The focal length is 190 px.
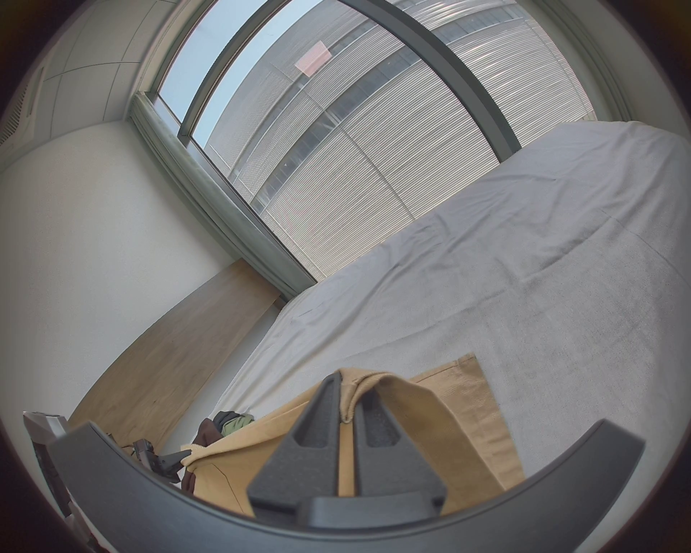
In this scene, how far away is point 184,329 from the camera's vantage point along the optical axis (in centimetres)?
74.5

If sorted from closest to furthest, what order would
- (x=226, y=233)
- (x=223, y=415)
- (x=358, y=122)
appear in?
(x=223, y=415) → (x=358, y=122) → (x=226, y=233)

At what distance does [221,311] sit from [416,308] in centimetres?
104.6

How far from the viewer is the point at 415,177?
33.58 inches

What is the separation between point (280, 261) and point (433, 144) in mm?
1099

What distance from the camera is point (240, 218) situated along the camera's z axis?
105.9 centimetres

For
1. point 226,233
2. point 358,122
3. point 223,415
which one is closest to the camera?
point 223,415

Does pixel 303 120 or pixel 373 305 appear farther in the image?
pixel 303 120

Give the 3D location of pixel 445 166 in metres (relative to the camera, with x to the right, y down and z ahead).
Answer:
(0.506, -0.554, 0.788)

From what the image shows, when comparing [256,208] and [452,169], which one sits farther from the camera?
[256,208]

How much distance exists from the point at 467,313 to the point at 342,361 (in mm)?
257

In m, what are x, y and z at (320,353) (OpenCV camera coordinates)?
(-0.063, 0.196, 0.455)

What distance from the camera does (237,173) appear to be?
1084 mm

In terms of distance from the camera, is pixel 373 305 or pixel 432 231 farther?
pixel 432 231

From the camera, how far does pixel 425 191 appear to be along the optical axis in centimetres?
88.0

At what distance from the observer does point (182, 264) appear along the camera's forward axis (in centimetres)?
94.1

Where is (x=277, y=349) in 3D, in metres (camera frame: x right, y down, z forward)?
(-0.271, 0.290, 0.692)

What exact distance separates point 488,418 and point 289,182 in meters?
1.244

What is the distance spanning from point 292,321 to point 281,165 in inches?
35.47

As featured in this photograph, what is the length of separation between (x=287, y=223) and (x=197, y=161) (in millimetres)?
868

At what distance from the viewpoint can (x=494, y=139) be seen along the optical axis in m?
0.598

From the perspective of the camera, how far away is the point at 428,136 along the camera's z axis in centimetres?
73.1

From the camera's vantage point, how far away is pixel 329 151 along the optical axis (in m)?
0.893
